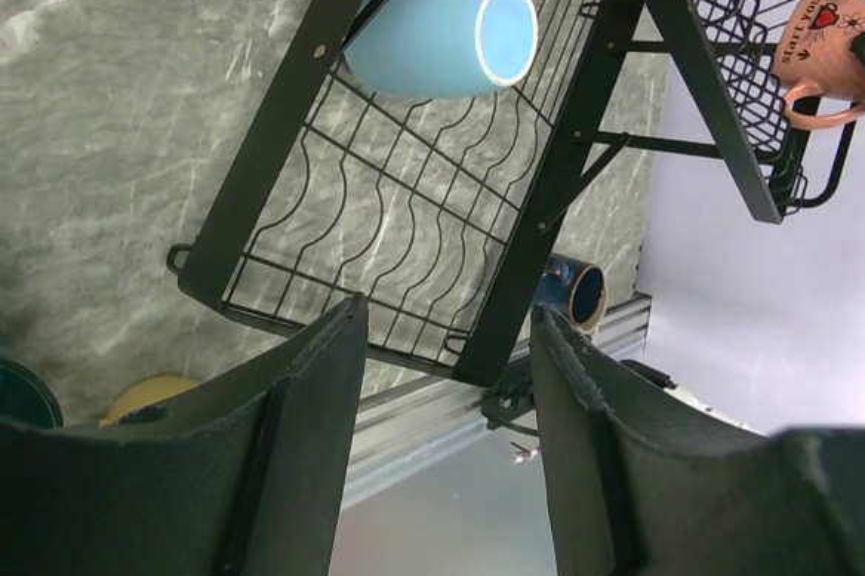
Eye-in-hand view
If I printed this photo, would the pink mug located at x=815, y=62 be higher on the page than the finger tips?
Yep.
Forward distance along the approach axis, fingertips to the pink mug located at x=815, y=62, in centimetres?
Roughly 25.2 cm.
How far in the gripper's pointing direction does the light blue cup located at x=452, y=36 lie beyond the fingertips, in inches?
Roughly 8.3 in.
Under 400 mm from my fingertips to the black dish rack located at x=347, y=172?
Yep.
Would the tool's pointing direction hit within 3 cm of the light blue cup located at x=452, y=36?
Nope.
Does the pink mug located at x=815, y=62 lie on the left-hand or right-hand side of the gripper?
Right.
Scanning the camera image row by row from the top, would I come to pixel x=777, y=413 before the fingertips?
Nope.
